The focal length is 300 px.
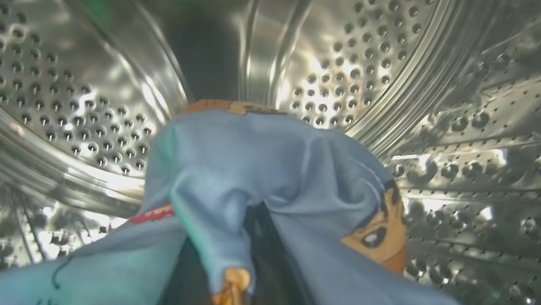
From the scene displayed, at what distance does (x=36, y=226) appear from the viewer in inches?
10.11

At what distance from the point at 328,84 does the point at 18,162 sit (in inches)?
13.03

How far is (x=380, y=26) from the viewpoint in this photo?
296 millimetres

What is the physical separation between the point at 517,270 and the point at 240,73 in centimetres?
25.3

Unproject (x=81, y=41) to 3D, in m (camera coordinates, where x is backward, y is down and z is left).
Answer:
(-0.257, -0.101, 0.172)

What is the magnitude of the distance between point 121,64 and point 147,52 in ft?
0.097

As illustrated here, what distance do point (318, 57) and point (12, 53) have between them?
0.943 ft

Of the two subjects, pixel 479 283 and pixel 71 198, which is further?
pixel 71 198

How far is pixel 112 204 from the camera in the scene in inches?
12.37

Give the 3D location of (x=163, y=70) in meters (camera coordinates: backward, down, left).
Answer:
(-0.277, -0.077, 0.101)

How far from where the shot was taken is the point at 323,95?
322 millimetres

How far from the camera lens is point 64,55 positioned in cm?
26.1

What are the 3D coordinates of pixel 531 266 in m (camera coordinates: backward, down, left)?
(-0.197, 0.070, -0.160)

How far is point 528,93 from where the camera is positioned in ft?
0.760

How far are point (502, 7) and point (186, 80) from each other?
0.277 m

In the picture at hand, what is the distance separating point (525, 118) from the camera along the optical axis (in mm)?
231

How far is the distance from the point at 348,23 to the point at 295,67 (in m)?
0.062

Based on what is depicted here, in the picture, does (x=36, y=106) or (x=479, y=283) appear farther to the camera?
(x=36, y=106)

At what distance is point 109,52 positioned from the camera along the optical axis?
0.870 ft

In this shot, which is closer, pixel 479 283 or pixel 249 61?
pixel 479 283

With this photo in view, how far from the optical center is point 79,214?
0.950ft
